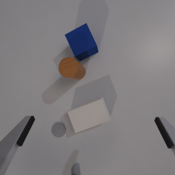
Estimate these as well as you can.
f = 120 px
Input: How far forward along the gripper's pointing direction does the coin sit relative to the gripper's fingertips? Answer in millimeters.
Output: About 60 millimeters.
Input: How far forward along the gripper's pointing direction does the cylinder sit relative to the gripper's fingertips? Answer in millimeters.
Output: About 70 millimeters.
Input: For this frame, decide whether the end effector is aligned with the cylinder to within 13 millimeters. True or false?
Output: False.
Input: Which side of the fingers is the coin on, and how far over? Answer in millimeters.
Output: 62 millimeters left.
